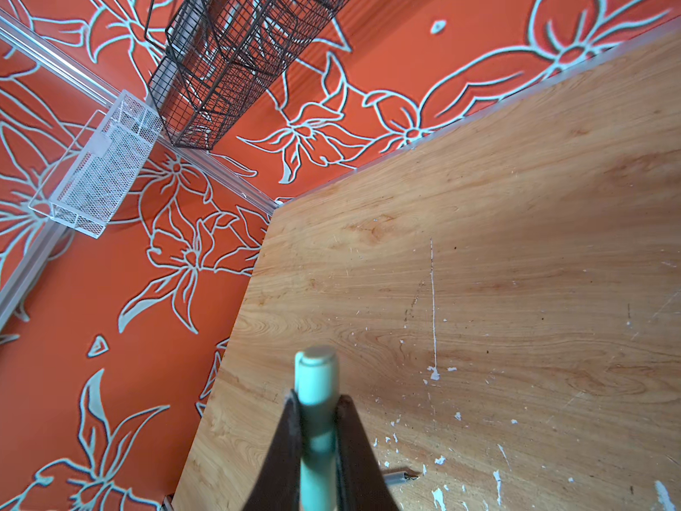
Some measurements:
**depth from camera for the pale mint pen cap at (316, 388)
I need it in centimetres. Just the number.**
8.4

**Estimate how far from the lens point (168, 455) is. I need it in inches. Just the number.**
25.5

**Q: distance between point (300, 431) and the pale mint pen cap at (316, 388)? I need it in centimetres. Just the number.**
1.1

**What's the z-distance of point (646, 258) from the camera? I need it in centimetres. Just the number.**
26.4

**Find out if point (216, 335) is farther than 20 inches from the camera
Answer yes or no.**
yes

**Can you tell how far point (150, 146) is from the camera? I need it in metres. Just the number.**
0.560

